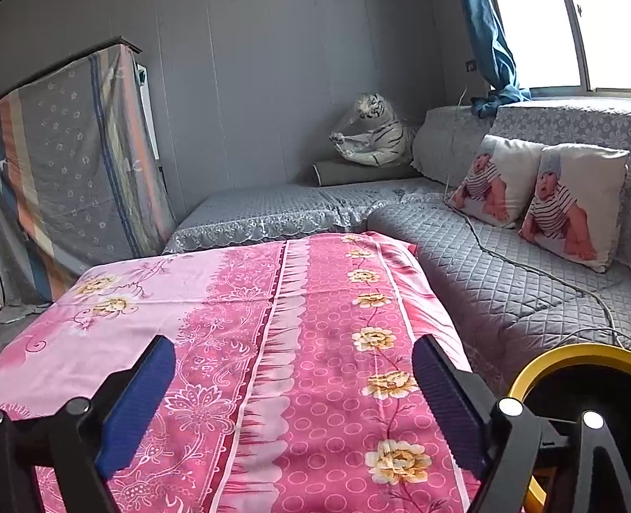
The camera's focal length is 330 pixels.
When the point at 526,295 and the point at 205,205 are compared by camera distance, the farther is the point at 205,205.
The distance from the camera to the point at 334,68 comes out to 2.17 m.
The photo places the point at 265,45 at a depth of 2.05 m.
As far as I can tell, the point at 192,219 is 1.65 m from the camera.
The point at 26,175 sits 1.58 m from the camera.
